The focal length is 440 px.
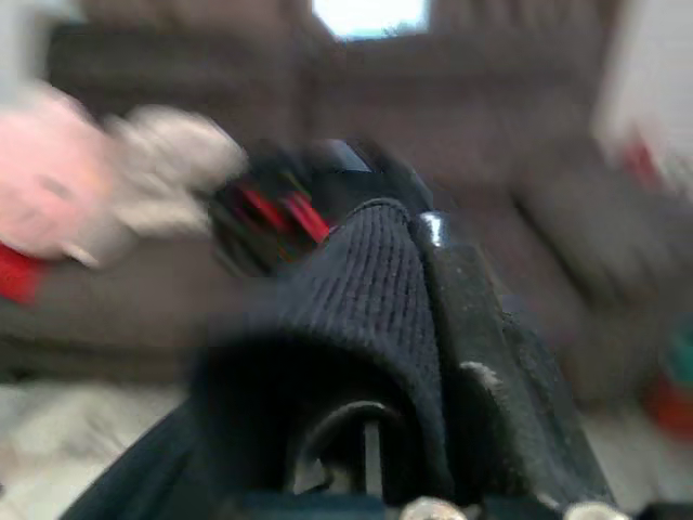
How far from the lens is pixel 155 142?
1.020 metres

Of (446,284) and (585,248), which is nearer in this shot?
(446,284)

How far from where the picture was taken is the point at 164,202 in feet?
3.311

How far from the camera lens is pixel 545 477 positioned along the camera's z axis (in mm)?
63

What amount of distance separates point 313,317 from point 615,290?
37.45 inches

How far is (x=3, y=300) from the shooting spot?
0.994 metres

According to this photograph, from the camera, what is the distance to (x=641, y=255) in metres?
0.835

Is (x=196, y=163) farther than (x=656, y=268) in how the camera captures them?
Yes

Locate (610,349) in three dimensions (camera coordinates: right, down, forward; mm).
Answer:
(562, 207, 933)

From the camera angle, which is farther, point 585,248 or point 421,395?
point 585,248

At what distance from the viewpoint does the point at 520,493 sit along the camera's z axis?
0.063 meters

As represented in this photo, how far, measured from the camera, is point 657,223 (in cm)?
85.6

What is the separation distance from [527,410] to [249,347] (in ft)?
0.167

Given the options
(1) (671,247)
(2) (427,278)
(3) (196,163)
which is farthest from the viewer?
(3) (196,163)

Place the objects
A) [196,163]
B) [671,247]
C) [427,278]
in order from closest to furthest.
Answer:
[427,278] → [671,247] → [196,163]

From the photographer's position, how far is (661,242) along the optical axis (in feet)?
2.732

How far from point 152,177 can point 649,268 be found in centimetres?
104.5

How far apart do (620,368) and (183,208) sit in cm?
104.9

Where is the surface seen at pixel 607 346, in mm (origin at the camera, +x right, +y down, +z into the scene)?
(555, 199, 928)

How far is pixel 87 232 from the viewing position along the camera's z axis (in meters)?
0.968

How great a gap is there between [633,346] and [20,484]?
4.497 ft

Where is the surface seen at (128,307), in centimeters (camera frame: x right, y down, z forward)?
(-48.0, 12.0, 96.2)

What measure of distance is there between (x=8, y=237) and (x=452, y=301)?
109.2 cm
